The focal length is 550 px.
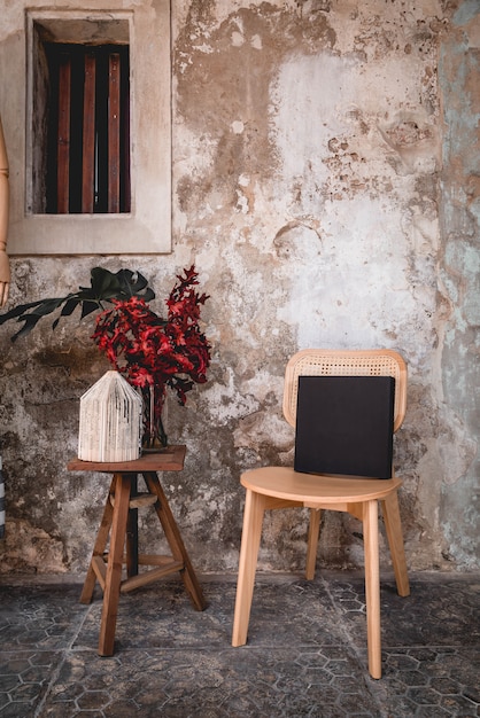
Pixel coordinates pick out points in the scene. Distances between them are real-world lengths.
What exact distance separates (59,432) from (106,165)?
1.40 m

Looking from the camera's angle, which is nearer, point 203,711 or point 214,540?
point 203,711

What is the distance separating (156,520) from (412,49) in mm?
2556

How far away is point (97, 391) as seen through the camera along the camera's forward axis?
194 cm

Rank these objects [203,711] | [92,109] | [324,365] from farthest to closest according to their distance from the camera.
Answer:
[92,109] → [324,365] → [203,711]

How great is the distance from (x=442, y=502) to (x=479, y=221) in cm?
135

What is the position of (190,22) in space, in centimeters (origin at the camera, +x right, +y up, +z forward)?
(-24, 161, 263)

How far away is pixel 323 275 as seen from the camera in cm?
263

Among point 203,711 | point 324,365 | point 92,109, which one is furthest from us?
point 92,109

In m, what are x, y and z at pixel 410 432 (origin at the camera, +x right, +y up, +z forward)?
(0.81, -0.35, 2.61)

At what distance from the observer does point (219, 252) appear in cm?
262

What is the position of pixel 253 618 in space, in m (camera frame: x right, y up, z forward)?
(0.05, -0.99, 2.08)

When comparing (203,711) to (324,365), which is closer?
(203,711)

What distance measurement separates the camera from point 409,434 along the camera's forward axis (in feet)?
8.55

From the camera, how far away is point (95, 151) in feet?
9.42

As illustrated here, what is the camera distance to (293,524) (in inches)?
102

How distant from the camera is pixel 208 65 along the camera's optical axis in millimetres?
2629

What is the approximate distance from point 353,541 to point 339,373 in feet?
2.74

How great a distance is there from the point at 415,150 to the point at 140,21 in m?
1.45

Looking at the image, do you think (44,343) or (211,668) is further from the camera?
(44,343)

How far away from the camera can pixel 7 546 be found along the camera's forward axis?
100 inches

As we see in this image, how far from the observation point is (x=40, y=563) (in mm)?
2547

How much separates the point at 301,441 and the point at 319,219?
110 cm
